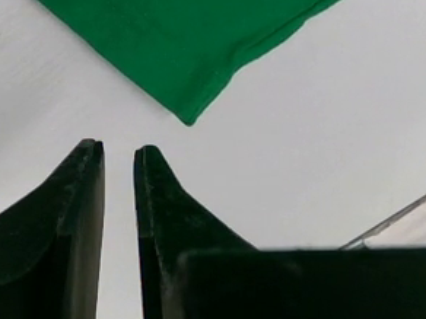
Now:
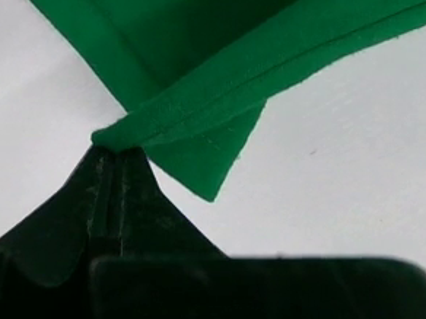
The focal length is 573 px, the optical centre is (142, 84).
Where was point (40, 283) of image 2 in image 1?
on the gripper
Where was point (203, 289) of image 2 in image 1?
on the gripper
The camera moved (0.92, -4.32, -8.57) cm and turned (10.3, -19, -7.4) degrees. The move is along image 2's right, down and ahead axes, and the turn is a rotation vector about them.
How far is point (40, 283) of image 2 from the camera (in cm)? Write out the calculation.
Match in image 1: it moves with the camera, so can't triangulate
Depth by eye ≈ 4.2 cm
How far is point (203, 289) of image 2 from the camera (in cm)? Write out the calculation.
Match in image 1: it moves with the camera, so can't triangulate
Depth by eye ≈ 3.3 cm
